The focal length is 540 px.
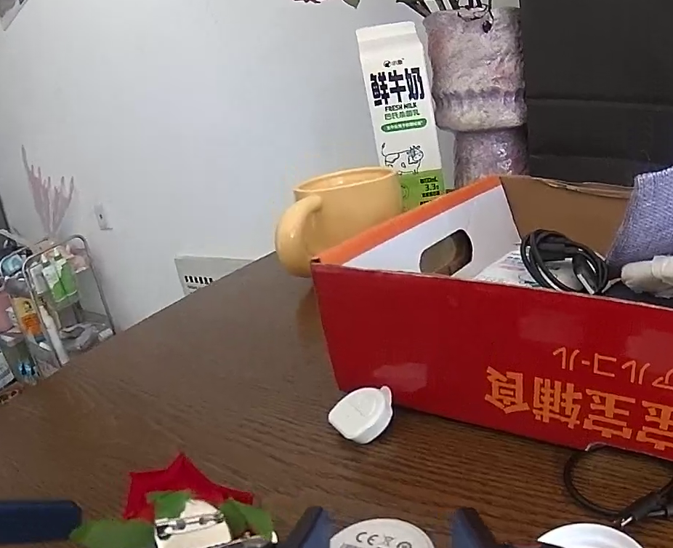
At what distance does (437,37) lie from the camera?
1.921 feet

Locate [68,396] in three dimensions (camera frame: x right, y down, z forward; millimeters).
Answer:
(-199, 80, 357)

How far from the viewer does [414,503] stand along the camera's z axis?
0.194 m

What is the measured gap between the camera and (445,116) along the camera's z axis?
2.015 ft

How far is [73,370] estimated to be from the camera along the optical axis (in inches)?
15.81

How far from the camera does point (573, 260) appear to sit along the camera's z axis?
25.9 cm

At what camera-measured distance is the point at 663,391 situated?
0.163 meters

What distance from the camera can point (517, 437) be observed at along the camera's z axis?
21.7 cm

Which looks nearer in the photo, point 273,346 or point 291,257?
point 273,346

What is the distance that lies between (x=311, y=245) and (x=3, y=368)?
8.039 ft

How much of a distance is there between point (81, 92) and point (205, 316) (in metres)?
1.328

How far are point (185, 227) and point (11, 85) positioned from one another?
4.240 feet

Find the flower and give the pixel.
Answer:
[181,508]

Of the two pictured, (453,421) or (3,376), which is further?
(3,376)

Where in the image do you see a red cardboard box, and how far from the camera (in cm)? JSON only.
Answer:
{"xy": [610, 377], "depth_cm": 17.5}

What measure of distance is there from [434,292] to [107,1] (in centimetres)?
140.2

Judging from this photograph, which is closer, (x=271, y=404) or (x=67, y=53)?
(x=271, y=404)

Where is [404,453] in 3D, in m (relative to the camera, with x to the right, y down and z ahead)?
(0.029, 0.077, 0.224)

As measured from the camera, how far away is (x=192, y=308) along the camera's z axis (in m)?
0.469

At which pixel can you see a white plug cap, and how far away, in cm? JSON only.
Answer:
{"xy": [363, 413], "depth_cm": 23.9}

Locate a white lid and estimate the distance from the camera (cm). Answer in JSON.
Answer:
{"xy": [591, 541], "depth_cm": 13.9}
